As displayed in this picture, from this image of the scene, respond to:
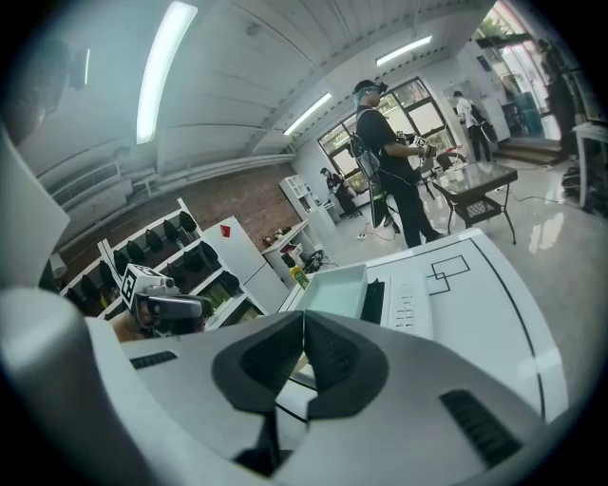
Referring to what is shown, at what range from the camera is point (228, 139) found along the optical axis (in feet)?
7.054

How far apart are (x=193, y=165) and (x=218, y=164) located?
578 mm

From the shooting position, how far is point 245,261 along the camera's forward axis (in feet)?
6.031

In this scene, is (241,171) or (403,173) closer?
(403,173)

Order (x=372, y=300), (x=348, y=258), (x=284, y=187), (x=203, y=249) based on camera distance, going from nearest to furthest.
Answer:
(x=372, y=300), (x=203, y=249), (x=348, y=258), (x=284, y=187)

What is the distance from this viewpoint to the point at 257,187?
10.400 feet

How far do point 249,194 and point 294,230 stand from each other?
1272 millimetres

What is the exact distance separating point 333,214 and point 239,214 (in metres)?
2.665

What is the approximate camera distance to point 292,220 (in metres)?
3.671

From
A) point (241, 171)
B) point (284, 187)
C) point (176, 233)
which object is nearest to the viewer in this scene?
point (176, 233)

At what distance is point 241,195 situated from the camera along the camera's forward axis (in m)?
2.792

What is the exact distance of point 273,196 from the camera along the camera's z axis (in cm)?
343.4

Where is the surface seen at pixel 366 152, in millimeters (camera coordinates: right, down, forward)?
(479, -692, 960)

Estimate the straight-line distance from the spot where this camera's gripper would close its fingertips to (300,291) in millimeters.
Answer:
586

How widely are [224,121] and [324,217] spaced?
287.1 cm

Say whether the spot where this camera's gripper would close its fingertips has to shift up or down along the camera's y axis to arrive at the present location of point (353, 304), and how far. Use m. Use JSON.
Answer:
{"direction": "down", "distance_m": 0.078}

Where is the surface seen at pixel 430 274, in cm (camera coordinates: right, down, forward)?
(34.7, 9.2, 31.5)

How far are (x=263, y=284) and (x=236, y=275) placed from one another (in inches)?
16.30

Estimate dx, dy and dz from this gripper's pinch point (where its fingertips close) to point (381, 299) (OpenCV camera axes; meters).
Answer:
(0.171, 0.071, 0.166)

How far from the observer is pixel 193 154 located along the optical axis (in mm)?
1859

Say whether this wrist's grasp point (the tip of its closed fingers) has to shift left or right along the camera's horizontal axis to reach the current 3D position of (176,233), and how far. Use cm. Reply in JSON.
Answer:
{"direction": "left", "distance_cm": 135.2}

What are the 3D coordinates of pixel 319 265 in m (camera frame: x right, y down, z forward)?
(0.275, 0.431, 2.554)

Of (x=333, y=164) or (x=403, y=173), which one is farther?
(x=333, y=164)

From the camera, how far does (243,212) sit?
107.48 inches

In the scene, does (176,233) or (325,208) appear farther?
(325,208)

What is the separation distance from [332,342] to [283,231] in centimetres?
310.8

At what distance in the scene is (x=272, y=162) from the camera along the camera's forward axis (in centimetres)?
357.9
